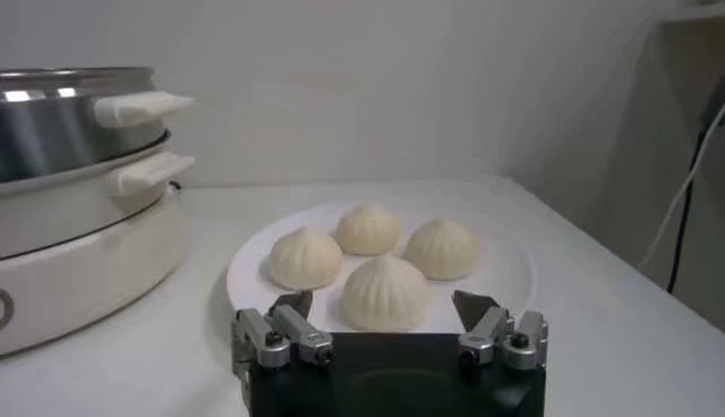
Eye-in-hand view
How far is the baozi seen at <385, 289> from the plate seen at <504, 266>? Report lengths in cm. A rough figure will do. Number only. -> 17
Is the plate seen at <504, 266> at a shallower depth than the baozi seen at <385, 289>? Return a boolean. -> false
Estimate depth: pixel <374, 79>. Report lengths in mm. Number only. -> 648
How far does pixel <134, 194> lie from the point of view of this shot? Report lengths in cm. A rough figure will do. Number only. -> 34
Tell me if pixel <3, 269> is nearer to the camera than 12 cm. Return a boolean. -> false
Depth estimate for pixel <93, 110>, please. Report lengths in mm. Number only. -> 296
